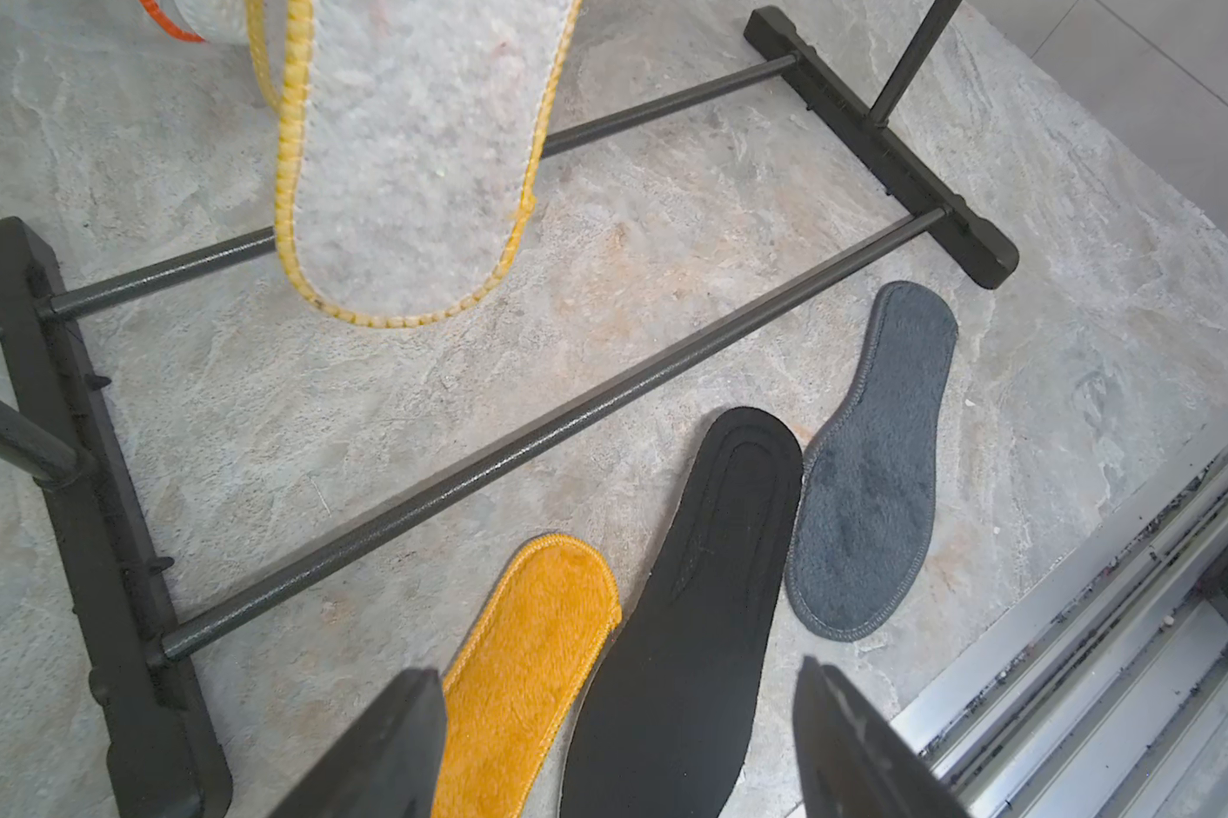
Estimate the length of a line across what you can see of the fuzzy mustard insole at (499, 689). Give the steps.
True span ~ 5.6 cm
Endpoints: (452, 666), (563, 721)
Span in the image = sqrt((563 - 452)**2 + (721 - 666)**2) = 124 px
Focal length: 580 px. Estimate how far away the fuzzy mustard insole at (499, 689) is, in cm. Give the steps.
Depth = focal length * true span / span in the image = 580 * 5.6 / 124 = 26.2 cm
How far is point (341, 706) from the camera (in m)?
0.258
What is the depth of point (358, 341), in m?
0.336
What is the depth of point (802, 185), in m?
0.469
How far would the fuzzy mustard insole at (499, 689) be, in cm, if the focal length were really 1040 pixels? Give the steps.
Depth = focal length * true span / span in the image = 1040 * 5.6 / 124 = 47.0 cm
